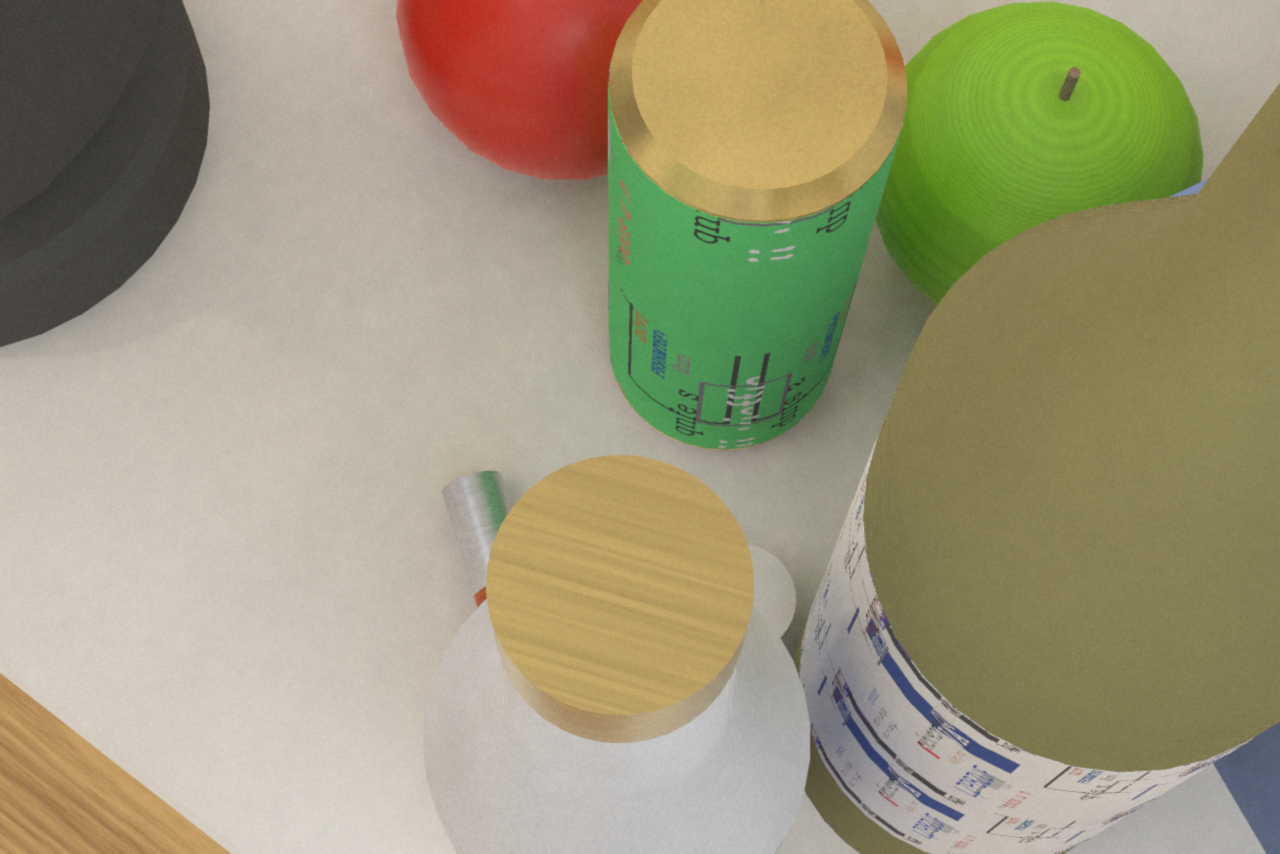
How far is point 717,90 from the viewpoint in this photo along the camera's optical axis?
0.357 metres

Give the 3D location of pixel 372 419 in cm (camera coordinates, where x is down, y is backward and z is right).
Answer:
(-0.2, -47.8, -6.3)

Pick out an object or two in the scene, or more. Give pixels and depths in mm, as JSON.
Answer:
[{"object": "bottle", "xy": [617, 680], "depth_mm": 224}]

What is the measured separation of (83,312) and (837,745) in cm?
21.1

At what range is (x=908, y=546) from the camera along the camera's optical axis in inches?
11.06

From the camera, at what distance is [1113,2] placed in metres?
0.517

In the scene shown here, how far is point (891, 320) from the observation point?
0.488 metres

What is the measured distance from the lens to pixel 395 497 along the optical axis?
0.472m

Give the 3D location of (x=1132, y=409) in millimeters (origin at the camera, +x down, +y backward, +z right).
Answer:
(-2, -236, 57)

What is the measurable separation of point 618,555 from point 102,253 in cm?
27.1

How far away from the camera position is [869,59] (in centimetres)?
36.0

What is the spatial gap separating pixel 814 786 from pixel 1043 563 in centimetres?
18.9

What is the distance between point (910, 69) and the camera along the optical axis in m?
0.453

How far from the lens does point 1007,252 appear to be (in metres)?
0.283

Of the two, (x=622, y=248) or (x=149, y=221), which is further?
(x=149, y=221)

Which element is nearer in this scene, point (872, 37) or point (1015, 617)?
point (1015, 617)

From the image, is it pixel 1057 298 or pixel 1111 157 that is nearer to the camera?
pixel 1057 298

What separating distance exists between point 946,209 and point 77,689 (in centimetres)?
21.9
